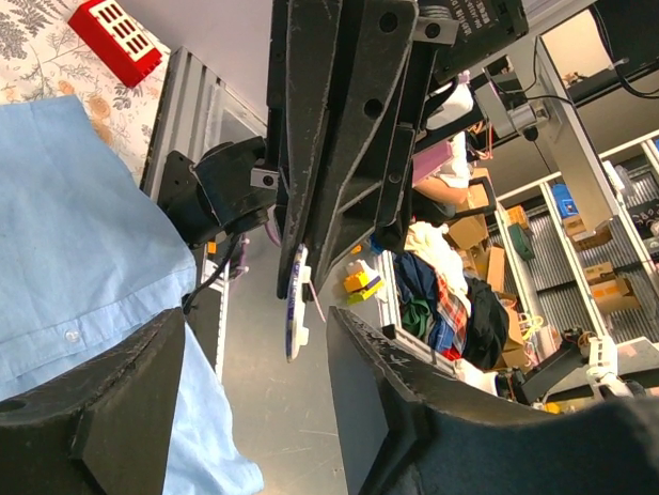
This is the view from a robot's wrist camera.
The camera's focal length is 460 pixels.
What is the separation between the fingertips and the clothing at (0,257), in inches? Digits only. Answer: 12.4
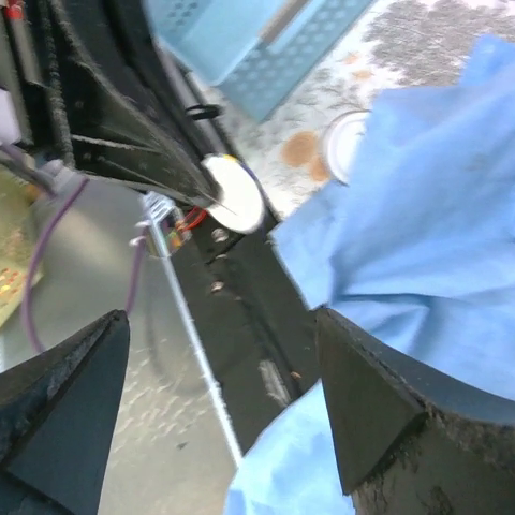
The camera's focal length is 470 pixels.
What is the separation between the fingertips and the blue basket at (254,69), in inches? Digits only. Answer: 14.8
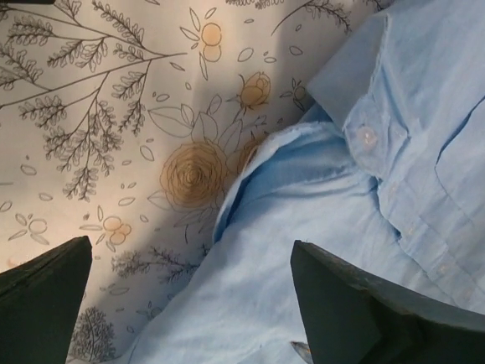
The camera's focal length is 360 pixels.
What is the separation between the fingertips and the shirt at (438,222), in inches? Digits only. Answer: 10.2
